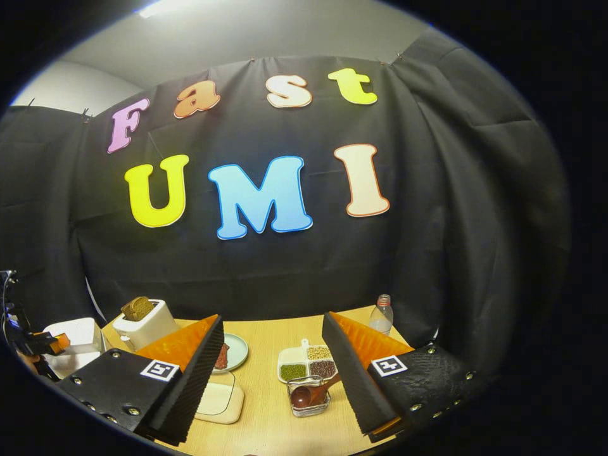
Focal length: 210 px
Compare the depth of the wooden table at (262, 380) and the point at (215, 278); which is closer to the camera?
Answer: wooden table at (262, 380)
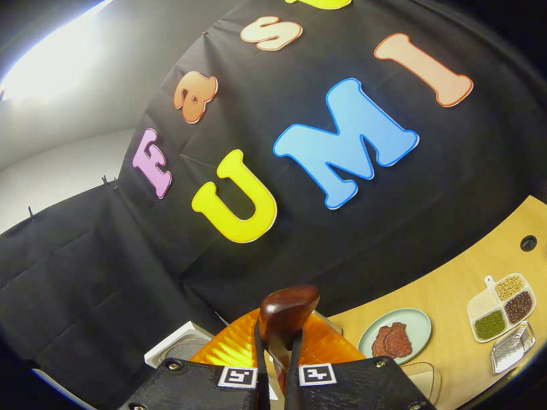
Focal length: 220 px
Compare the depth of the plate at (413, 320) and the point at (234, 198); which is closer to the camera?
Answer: plate at (413, 320)
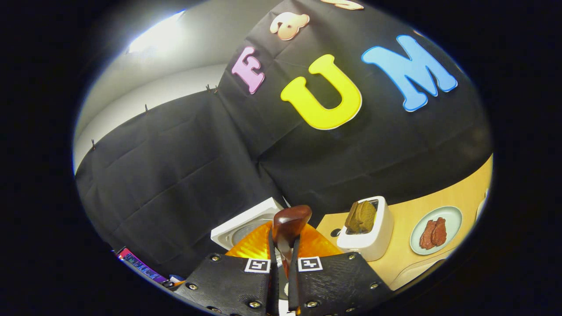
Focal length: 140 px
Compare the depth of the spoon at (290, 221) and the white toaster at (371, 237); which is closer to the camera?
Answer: spoon
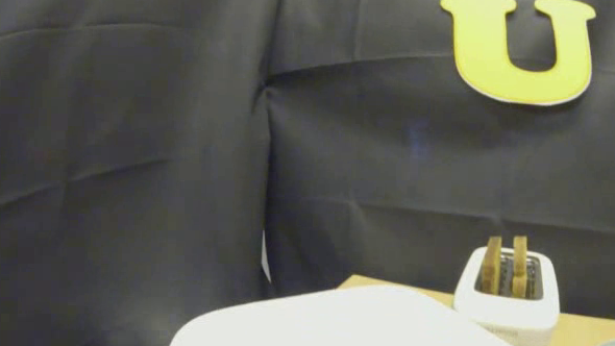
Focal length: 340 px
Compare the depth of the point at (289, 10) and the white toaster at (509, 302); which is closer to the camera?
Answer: white toaster at (509, 302)
